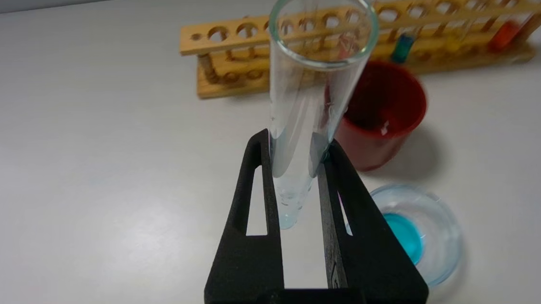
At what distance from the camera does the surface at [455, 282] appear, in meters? 0.282 meters
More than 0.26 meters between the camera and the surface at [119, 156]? yes
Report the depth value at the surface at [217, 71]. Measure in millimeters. 393 millimeters
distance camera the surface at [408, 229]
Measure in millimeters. 303 millimeters
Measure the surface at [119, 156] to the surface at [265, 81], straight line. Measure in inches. 7.8 inches
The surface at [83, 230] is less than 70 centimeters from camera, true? yes
